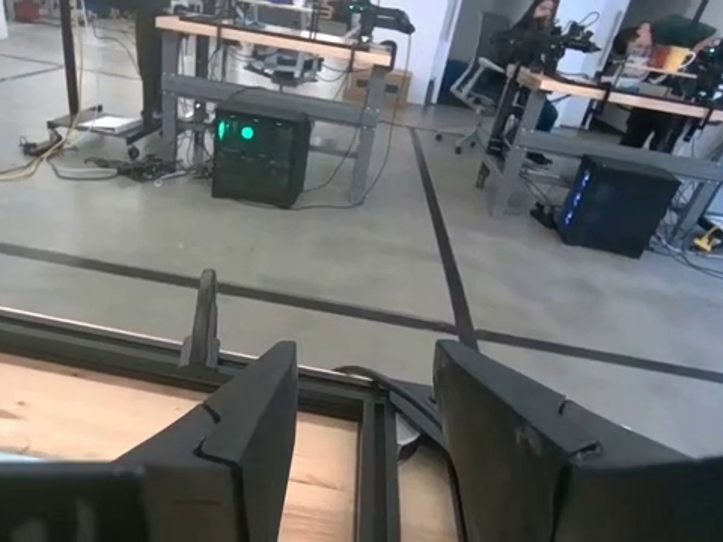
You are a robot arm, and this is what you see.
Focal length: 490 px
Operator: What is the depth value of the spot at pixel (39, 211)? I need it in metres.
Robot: Approx. 2.113 metres
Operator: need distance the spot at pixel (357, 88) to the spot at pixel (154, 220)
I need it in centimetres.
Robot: Approx. 142.6 centimetres
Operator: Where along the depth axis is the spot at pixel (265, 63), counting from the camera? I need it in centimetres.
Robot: Approx. 304.3 centimetres
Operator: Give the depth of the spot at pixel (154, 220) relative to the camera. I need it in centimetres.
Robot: Approx. 226.2 centimetres
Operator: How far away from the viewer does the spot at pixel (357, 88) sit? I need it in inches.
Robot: Approx. 114.0 inches
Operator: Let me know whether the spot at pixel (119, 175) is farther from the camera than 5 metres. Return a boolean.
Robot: False
